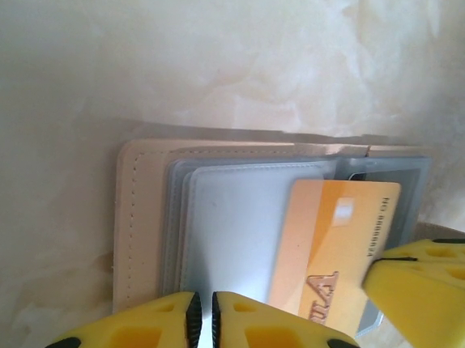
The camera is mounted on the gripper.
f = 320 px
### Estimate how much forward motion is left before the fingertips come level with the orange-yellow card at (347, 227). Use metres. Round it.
Roughly 0.03 m.

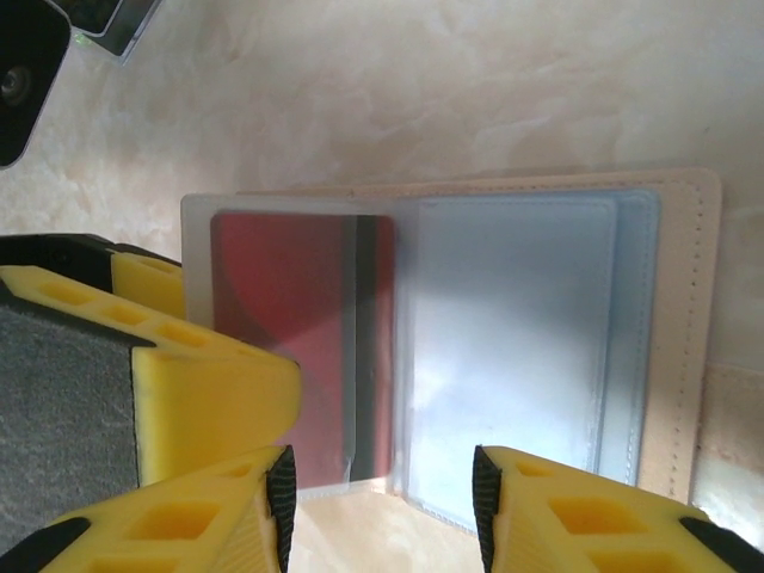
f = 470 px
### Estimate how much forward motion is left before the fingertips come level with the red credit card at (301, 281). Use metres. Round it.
Roughly 0.04 m.

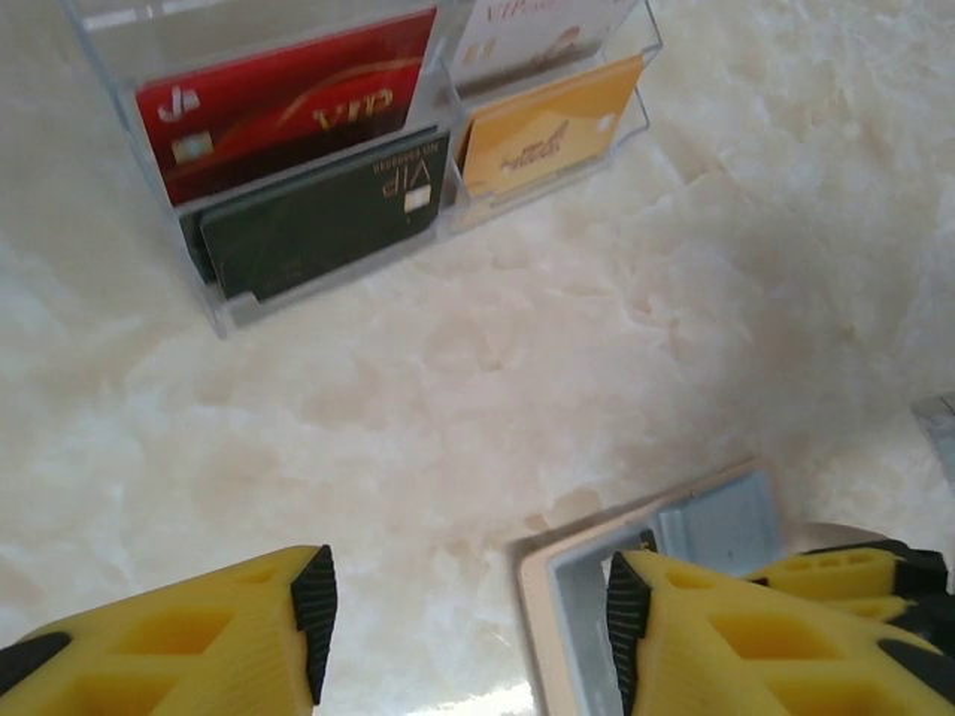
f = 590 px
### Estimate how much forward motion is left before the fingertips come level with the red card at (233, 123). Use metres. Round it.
Roughly 0.10 m.

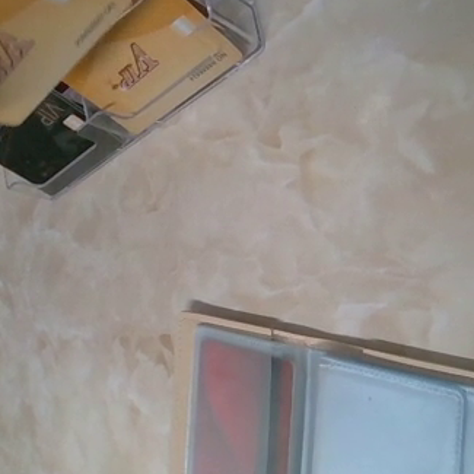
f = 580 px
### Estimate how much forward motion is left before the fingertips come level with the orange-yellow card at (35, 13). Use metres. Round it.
Roughly 0.15 m.

